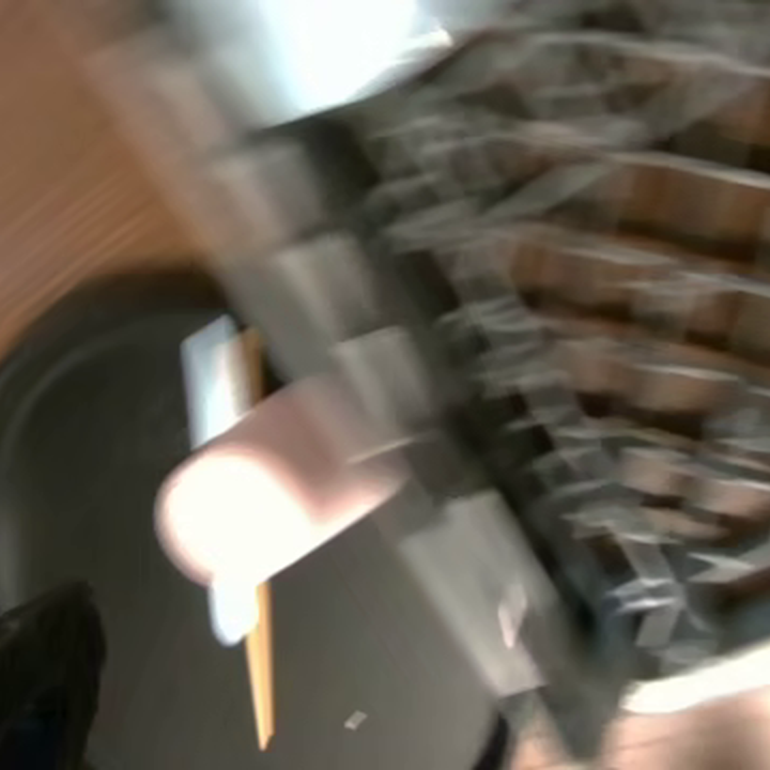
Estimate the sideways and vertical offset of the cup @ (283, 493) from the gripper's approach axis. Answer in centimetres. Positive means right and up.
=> (-6.8, -7.8)
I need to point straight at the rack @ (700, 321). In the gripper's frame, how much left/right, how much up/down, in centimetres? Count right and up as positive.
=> (9.9, -2.5)
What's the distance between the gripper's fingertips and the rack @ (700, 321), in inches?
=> 8.8
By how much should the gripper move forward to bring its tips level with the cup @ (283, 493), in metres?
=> 0.152
